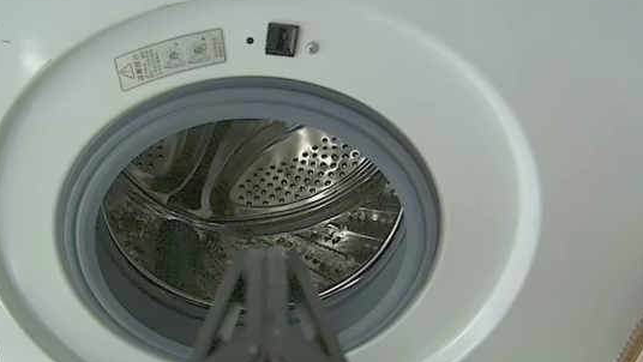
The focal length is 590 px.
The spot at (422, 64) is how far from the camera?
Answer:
Around 445mm
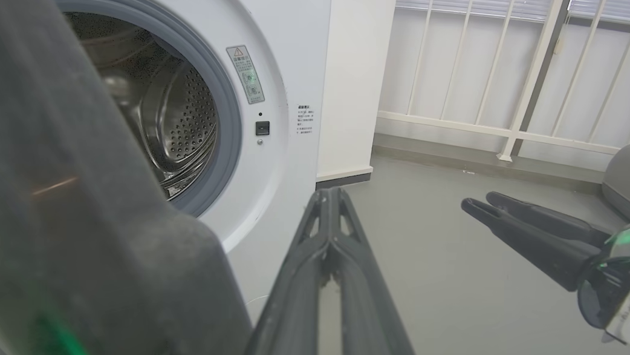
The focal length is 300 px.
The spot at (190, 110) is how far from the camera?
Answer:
Around 767mm
